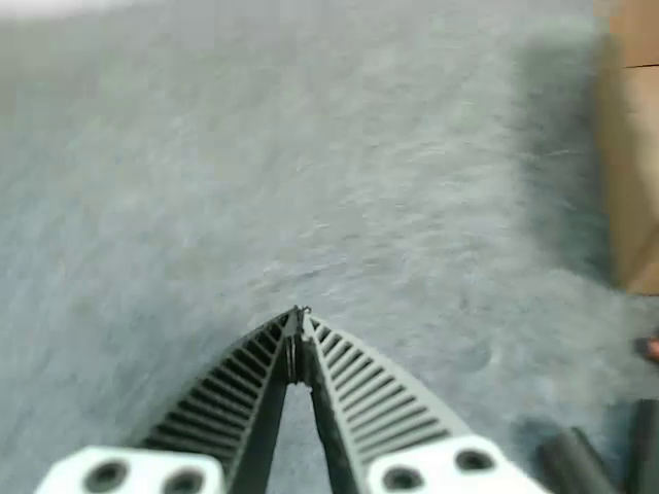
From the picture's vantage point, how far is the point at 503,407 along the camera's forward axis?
184mm

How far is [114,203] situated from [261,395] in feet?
0.806

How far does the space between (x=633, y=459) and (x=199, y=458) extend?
158 millimetres

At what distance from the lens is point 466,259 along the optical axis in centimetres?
22.3

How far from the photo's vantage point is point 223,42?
374mm

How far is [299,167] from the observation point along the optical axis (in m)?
0.281

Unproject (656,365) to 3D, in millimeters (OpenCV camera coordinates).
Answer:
(127, 47, 180)

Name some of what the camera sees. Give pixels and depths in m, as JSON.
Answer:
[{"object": "box wall", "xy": [630, 154], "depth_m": 0.187}, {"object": "sleeves", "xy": [578, 464], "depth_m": 0.156}]

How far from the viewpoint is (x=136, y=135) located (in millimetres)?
332

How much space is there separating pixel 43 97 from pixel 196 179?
19.7 cm

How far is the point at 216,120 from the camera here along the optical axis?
0.322 meters

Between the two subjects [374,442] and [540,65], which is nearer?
[374,442]

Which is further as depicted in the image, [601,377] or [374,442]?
[601,377]

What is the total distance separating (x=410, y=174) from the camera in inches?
10.20

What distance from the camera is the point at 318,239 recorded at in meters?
0.249

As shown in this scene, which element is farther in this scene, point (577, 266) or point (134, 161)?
point (134, 161)

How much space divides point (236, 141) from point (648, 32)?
243mm

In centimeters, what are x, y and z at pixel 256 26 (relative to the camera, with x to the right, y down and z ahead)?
(-5.8, -17.7, 37.6)
